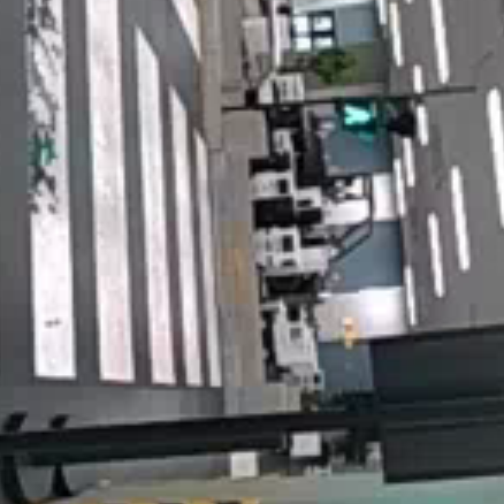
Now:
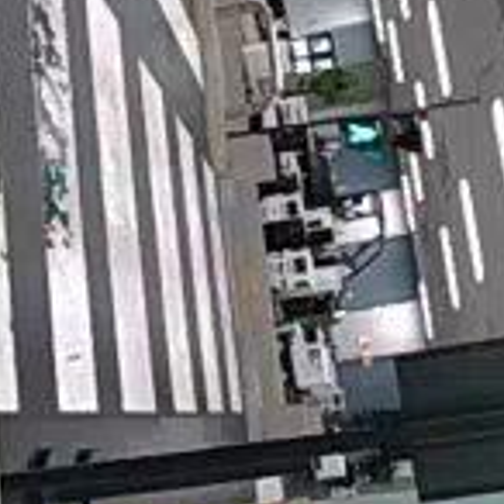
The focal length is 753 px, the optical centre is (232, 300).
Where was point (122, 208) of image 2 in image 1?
[111, 179]
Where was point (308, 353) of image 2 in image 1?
[291, 332]
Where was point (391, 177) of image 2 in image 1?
[384, 161]
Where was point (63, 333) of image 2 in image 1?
[44, 298]
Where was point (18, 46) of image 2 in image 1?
[13, 7]
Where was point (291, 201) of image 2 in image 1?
[282, 179]
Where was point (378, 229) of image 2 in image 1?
[367, 212]
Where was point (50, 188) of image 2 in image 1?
[37, 152]
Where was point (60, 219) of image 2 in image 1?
[46, 184]
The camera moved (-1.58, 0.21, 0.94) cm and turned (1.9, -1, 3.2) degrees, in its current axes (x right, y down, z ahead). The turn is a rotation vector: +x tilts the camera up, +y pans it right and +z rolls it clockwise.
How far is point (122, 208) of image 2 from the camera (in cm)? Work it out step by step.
Match in image 1: (111, 179)
Lens distortion: small
With the camera's turn undone = (111, 179) rotated by (-1.9, 1, -3.2) degrees = (119, 211)
Shift in x = 119 - 122 = -3 px, too small to triangulate
Estimated depth: about 383.2 cm
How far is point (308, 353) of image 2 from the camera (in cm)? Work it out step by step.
Match in image 1: (291, 332)
Lens distortion: small
With the camera's turn undone = (291, 332) rotated by (-1.9, 1, -3.2) degrees = (307, 353)
Shift in x = 307 - 308 = -1 px, too small to triangulate
Estimated depth: about 823.7 cm
